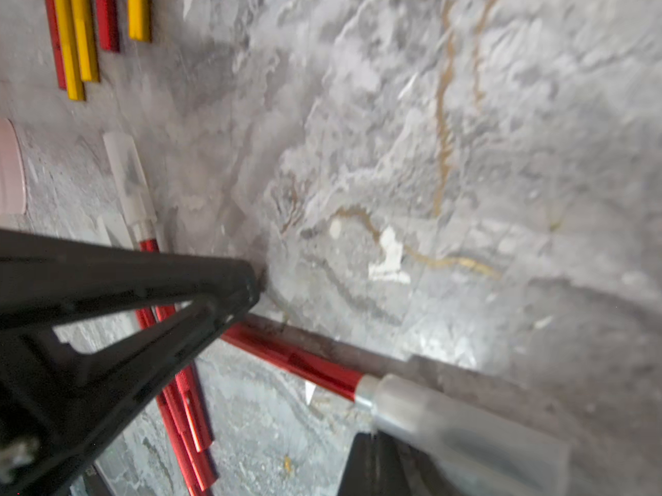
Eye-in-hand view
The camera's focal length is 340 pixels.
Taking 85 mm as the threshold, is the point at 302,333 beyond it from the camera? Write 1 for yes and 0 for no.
1
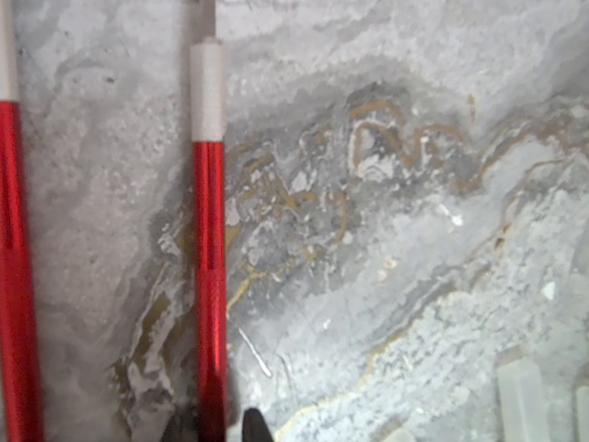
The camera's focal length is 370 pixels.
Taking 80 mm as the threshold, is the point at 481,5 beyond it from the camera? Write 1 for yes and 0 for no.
1
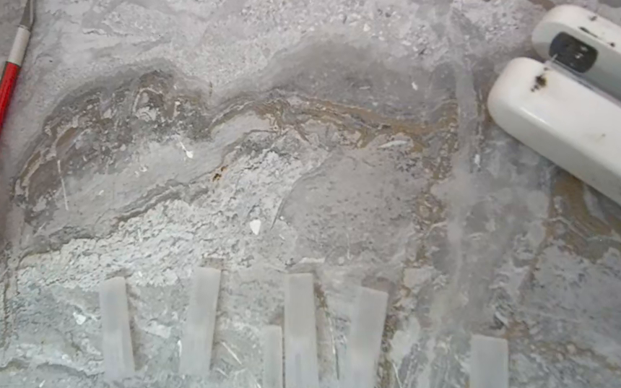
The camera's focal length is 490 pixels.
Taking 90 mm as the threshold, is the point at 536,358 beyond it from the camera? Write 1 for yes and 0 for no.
1
